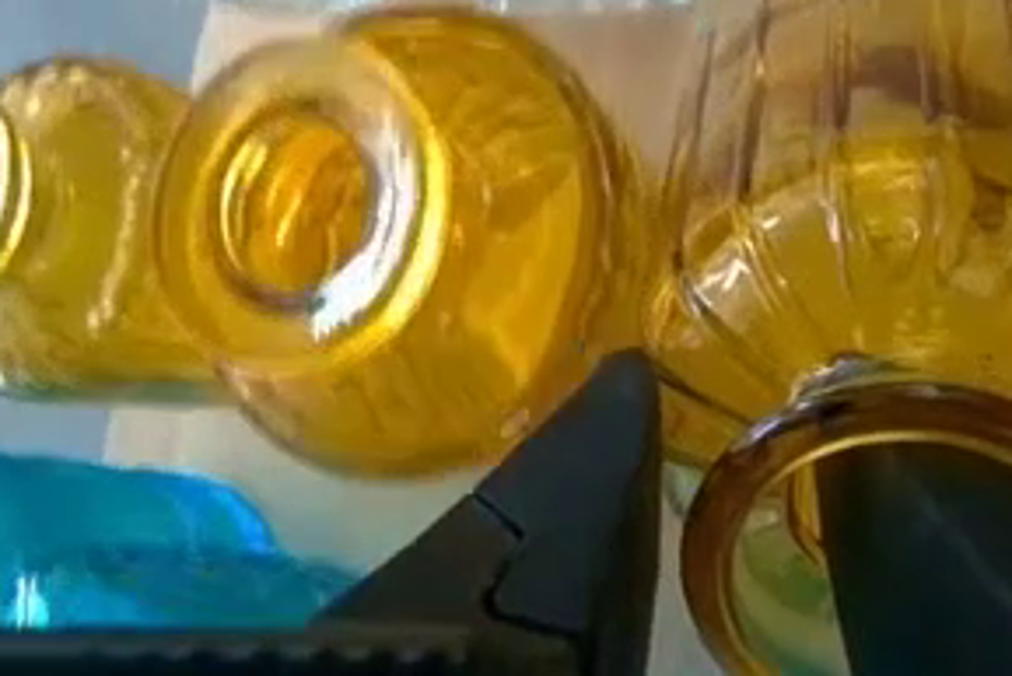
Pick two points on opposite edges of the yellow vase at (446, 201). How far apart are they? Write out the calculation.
Physical size ≈ 6.1 cm
Opposite edges: (221, 361), (590, 100)
Apparent size = sqrt((590 - 221)^2 + (361 - 100)^2) = 452 px
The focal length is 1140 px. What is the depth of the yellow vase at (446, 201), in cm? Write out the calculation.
Distance = focal length * physical size / apparent size = 1140 * 6.1 / 452 = 15.4 cm
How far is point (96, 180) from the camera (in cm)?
18.3
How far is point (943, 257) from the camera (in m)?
0.10
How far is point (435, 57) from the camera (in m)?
0.16
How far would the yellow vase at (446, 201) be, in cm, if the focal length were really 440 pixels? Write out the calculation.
Distance = focal length * physical size / apparent size = 440 * 6.1 / 452 = 5.9 cm
